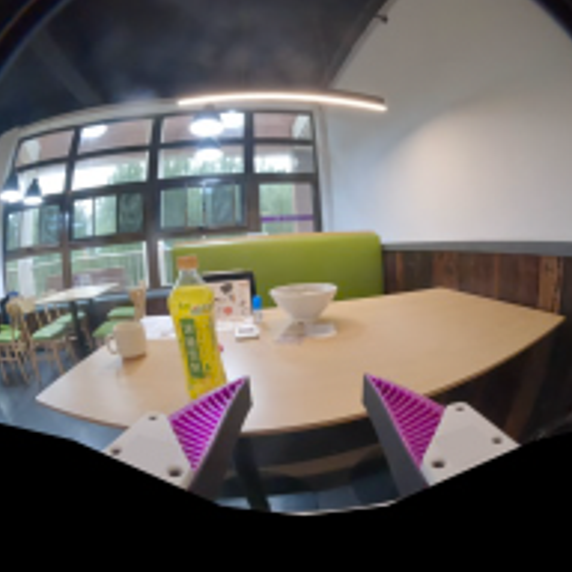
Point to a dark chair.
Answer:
(323,469)

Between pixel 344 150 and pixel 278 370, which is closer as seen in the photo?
pixel 278 370

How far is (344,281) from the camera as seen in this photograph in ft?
5.17

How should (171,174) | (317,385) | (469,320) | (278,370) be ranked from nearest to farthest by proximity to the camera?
(317,385), (278,370), (469,320), (171,174)

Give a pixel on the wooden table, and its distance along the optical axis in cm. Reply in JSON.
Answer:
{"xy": [388, 350], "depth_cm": 50.6}

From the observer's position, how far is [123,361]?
0.51 m

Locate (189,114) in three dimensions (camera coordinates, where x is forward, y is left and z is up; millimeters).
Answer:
(2768, 1364, 2286)

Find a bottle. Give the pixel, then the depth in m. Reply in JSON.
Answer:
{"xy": [195, 335], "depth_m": 0.345}

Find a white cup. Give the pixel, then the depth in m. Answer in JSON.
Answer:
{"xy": [126, 335], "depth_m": 0.517}

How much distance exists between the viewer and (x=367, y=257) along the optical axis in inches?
63.19

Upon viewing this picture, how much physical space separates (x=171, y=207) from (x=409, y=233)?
2.78m

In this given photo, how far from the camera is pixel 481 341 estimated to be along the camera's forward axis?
448 mm

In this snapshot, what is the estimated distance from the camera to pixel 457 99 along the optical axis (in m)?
0.83

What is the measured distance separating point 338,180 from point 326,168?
46.4 centimetres

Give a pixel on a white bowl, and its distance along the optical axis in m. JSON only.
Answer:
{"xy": [305, 305], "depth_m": 0.718}

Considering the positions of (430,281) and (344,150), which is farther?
(344,150)

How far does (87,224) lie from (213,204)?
1847 mm

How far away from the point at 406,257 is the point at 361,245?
315 millimetres

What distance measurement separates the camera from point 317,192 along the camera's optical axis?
10.896 feet

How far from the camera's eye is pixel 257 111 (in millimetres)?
2963

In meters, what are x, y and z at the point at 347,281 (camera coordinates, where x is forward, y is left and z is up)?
(1.580, -0.376, 0.027)

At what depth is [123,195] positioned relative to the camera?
275.9cm
